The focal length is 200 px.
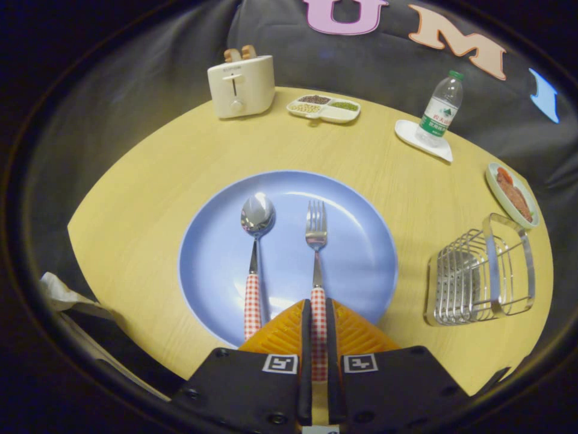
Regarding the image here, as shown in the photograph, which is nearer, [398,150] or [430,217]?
[430,217]

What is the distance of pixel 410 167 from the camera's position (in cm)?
27.7

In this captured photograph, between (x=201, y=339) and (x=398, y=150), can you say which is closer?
(x=201, y=339)

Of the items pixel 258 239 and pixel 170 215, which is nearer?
pixel 258 239

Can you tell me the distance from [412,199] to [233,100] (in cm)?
41.1

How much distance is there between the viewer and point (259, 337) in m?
0.090

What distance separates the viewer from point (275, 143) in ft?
1.065

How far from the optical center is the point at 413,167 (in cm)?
27.8

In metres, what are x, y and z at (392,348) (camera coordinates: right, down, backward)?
(0.048, 0.076, -0.066)

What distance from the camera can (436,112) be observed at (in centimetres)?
24.9

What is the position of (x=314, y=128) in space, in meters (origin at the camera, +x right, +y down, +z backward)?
(0.043, -0.198, -0.348)

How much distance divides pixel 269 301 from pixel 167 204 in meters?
0.224

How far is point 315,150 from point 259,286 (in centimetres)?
25.1

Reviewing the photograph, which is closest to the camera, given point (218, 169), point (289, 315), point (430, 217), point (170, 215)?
point (289, 315)

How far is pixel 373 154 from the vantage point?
298 millimetres

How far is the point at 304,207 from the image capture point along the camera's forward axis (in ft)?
0.753

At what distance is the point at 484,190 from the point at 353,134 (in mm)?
306

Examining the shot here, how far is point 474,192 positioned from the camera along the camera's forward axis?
0.792 ft

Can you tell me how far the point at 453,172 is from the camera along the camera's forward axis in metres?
0.271

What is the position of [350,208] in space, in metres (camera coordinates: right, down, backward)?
(0.069, -0.011, -0.218)

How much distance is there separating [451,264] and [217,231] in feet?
0.837

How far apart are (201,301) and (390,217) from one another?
0.798 feet

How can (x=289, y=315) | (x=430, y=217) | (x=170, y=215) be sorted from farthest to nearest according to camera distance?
(x=170, y=215), (x=430, y=217), (x=289, y=315)
